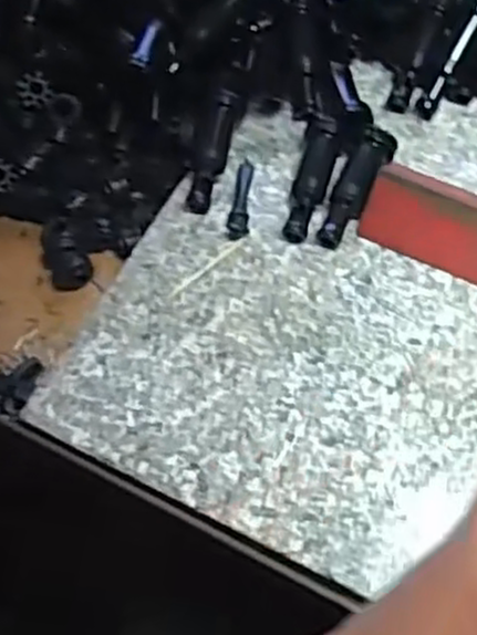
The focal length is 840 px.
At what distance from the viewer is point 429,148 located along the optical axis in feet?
1.463

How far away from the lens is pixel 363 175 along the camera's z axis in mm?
424

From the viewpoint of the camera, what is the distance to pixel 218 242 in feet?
1.406

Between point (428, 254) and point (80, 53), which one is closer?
point (428, 254)

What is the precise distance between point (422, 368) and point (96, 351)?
5.99 inches

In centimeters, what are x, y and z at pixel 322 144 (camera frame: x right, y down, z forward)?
(4.4, -9.0, 43.2)

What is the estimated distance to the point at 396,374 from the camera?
15.26 inches

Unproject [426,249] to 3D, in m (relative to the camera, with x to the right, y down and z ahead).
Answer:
(0.094, -0.034, 0.414)

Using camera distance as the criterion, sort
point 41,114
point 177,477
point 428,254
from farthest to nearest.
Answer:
1. point 41,114
2. point 428,254
3. point 177,477

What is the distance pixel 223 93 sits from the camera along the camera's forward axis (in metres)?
0.447

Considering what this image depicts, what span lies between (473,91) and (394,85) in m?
0.044

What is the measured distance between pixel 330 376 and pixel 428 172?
12.9cm

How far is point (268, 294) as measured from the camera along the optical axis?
412mm

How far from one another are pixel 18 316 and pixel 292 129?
0.177 metres

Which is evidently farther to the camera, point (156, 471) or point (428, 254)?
point (428, 254)

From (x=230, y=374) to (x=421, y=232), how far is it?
118mm

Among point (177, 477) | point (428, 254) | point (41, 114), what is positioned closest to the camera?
point (177, 477)

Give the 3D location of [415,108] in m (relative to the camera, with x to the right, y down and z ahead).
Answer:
(0.099, -0.116, 0.457)

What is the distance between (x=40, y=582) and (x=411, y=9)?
844 mm

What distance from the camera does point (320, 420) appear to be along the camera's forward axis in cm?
38.0

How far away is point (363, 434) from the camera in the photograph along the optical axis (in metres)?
0.375

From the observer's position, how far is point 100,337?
1.339 feet

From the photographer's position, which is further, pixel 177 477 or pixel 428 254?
pixel 428 254
